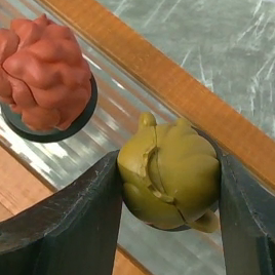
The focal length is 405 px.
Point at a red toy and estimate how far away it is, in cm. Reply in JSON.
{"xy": [40, 72], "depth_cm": 14.5}
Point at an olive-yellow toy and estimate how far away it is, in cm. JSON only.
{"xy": [168, 174], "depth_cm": 11.4}
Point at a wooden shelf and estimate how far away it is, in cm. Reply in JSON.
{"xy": [156, 58], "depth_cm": 20.7}
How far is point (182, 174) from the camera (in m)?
0.114
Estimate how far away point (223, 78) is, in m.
0.521
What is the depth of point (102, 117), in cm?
20.0
